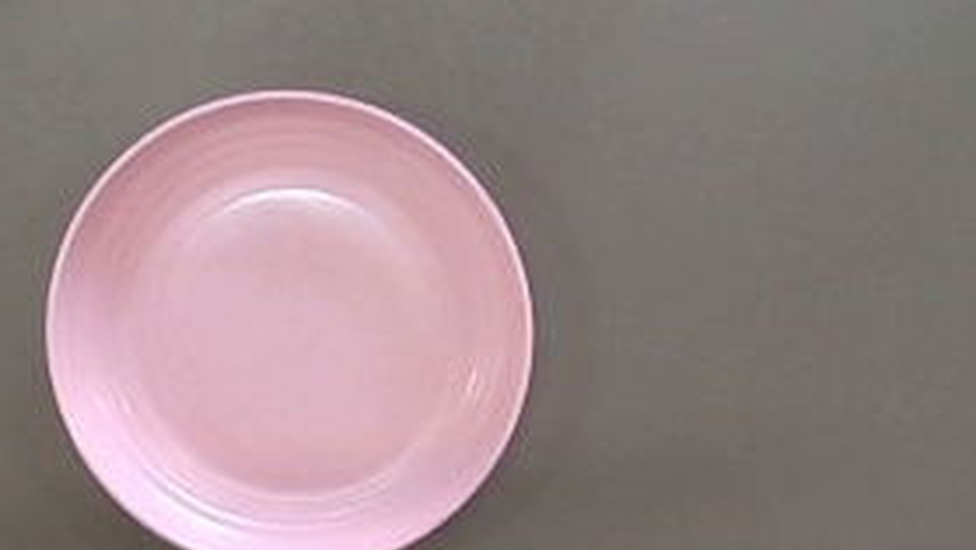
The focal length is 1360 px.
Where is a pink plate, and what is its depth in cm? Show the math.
Position in the image: (288, 334)
Endpoints: (47, 334), (533, 334)
Size in pixels = 533 − 47 = 486 px
True size ≈ 19.7 cm
Depth = focal length × true size / size in pixels = 1360 × 19.7 / 486 = 55.1 cm
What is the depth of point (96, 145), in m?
0.570
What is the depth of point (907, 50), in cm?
55.7
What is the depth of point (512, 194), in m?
0.568
